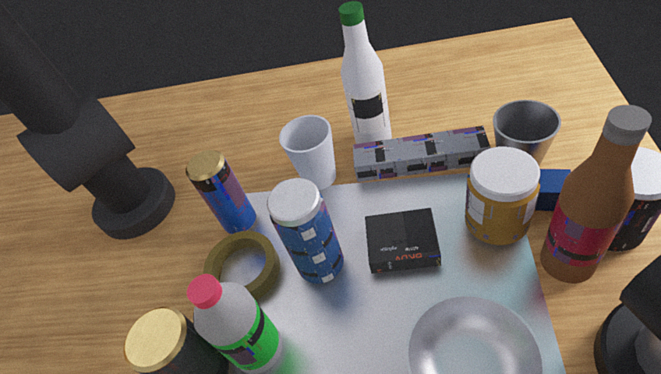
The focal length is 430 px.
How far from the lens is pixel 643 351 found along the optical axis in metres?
0.397

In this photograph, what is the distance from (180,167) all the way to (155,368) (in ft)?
1.391

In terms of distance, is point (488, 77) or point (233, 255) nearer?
point (233, 255)

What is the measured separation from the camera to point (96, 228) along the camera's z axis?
0.713 m

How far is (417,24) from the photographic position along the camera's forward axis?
253.3cm

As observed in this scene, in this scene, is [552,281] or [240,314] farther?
[552,281]

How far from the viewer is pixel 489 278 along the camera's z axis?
523 millimetres

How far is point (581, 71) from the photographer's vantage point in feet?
2.353

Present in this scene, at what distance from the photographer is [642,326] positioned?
42.0 centimetres

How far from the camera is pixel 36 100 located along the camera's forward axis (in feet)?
1.731

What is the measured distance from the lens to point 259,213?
66.2 cm

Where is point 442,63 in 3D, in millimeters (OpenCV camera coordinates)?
(208, -230, 803)

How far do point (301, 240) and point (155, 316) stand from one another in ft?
0.552

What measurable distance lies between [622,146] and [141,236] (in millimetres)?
639

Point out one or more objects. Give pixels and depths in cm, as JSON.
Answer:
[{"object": "jar", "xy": [305, 229], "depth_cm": 46.7}, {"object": "bottle", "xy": [595, 199], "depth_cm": 39.3}, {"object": "box", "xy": [402, 241], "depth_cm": 55.0}]

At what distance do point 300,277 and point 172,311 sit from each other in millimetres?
181

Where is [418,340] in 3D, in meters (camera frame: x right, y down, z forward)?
(0.097, 0.169, 0.475)

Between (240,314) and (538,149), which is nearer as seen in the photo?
(240,314)
